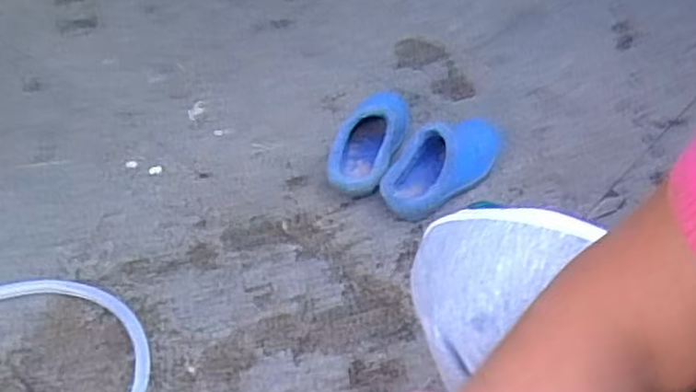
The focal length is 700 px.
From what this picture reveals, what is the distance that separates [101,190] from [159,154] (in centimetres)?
11.5

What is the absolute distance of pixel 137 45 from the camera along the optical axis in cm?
148.4

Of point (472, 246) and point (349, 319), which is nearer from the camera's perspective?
point (472, 246)

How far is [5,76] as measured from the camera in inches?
54.86

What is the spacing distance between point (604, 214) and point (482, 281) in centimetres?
74.3

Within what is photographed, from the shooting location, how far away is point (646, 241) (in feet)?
0.998

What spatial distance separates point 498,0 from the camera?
1.550 meters

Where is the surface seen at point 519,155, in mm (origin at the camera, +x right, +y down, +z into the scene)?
(281, -66, 1149)

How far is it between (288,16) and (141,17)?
32.7 cm

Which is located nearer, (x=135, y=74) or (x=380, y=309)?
(x=380, y=309)

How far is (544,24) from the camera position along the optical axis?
1.469 meters

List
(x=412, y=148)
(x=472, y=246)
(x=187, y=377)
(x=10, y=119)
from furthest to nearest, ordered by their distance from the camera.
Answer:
(x=10, y=119) → (x=412, y=148) → (x=187, y=377) → (x=472, y=246)

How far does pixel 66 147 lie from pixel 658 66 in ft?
3.665

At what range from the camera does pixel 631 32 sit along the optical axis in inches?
57.14

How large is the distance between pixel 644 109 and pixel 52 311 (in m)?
1.028

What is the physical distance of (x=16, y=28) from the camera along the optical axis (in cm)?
155.7

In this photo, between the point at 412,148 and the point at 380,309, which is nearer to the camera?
the point at 380,309

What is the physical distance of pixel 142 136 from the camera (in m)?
1.252

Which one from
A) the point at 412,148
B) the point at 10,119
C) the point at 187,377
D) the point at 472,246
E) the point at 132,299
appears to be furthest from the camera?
the point at 10,119

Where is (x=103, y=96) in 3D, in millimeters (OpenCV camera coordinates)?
(-473, -193, 1356)

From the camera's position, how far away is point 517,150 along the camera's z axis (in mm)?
1155

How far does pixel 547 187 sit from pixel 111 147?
0.755 metres

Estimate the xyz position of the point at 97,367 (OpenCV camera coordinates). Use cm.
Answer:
(-32.1, 22.0, 89.8)
